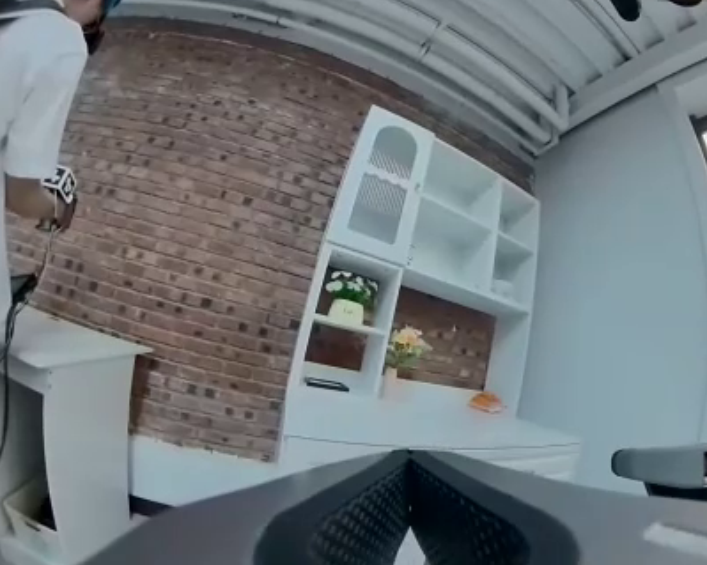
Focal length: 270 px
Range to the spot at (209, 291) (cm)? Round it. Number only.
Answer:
110
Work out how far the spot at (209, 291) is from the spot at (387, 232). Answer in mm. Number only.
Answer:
757
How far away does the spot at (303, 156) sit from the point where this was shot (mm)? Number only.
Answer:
1296
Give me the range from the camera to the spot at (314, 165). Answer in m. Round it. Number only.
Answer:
1.30
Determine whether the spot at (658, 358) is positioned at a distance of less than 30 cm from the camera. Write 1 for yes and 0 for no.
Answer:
0
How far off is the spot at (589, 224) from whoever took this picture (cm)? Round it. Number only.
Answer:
119
